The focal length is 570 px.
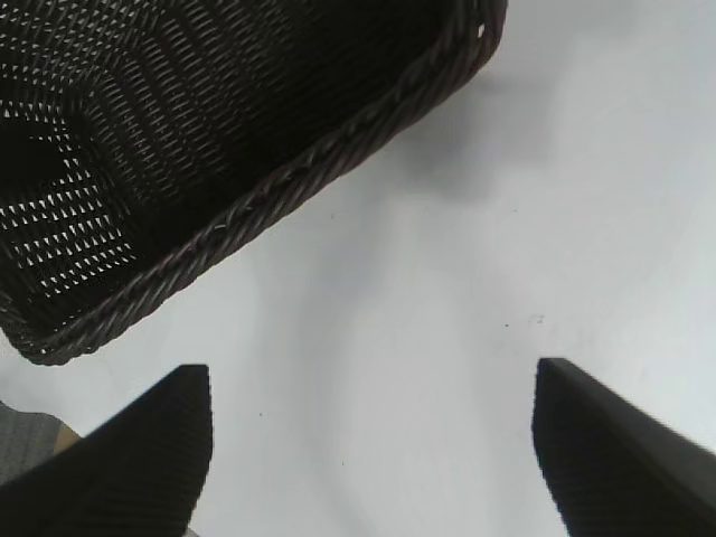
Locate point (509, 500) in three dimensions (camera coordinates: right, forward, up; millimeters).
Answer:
(74, 291, -123)

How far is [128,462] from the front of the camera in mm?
83

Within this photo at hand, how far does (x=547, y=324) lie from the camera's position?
0.931ft

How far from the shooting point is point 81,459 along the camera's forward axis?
83 mm

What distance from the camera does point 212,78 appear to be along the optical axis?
0.330 meters

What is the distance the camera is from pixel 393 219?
30.7cm

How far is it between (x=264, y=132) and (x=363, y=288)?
103mm

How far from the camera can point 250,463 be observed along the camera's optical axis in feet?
1.145

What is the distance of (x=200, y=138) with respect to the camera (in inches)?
13.17

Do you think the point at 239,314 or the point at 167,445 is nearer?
the point at 167,445

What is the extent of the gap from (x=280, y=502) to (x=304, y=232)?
16.3 cm

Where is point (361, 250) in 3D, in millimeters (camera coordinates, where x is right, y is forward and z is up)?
(0, 313, 3)

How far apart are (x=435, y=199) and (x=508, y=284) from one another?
0.057m

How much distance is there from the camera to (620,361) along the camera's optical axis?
0.273 m

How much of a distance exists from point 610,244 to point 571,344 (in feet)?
0.168

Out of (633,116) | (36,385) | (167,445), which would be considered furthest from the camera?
(36,385)

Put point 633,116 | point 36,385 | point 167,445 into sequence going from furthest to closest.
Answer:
point 36,385
point 633,116
point 167,445

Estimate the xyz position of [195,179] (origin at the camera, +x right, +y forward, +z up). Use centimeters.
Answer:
(-9.8, 33.7, 4.5)

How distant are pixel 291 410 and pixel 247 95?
0.595 ft

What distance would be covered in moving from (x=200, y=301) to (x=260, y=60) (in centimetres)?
14.6

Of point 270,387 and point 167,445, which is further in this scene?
point 270,387

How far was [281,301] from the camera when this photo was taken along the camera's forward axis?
0.333 metres

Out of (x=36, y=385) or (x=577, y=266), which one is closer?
(x=577, y=266)
